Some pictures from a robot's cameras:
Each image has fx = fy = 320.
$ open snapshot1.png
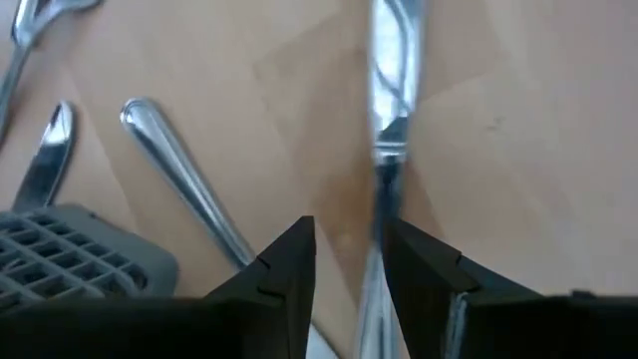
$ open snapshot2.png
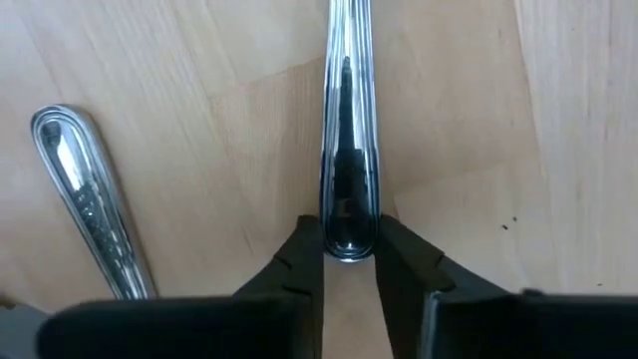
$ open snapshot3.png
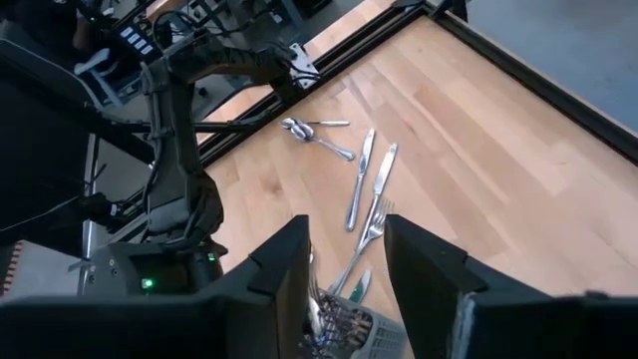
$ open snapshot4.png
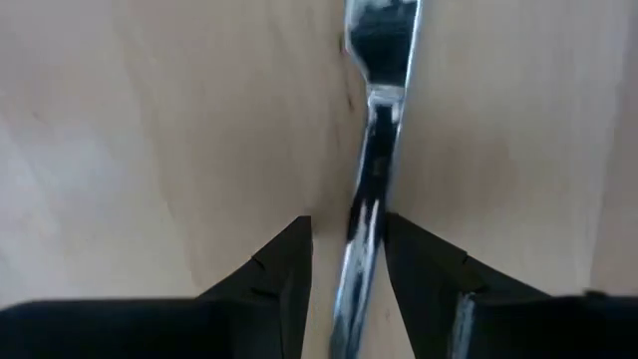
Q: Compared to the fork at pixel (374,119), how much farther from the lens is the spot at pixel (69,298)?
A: Close to 4 centimeters.
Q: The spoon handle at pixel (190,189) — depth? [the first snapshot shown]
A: 16 centimeters or so.
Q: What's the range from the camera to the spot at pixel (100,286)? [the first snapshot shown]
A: The depth is 14 centimeters.
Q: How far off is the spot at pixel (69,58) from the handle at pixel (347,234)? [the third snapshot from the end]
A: 9 centimeters or so.
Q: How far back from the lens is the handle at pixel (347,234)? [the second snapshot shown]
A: Close to 9 centimeters.
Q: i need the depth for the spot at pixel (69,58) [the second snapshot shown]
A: Somewhere near 9 centimeters.
